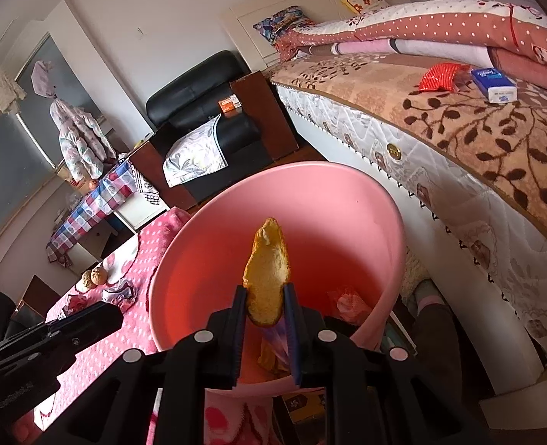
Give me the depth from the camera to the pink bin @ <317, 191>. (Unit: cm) The pink bin @ <317, 191> sits about 24.4 cm away.
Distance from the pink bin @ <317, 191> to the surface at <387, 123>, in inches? About 9.7 in apart.
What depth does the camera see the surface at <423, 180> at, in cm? 34.9 cm or so.
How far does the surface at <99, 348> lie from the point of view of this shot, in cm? That's 22.7 cm.
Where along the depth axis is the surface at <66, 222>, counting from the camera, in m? It's about 1.298 m away.
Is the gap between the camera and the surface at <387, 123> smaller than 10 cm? no
